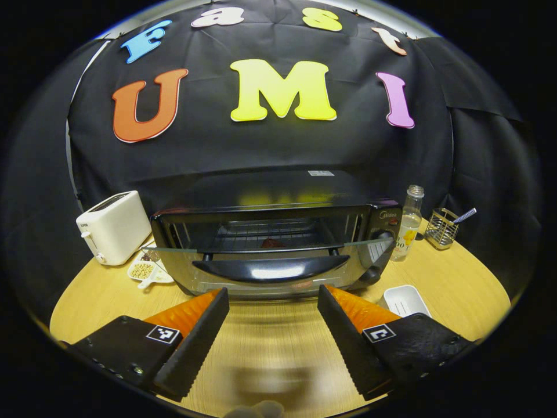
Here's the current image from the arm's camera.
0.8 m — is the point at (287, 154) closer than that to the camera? Yes
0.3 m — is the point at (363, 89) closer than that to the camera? No
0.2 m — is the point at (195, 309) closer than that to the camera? Yes
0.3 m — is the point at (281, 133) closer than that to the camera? No
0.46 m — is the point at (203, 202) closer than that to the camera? Yes
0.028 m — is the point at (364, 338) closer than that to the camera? No
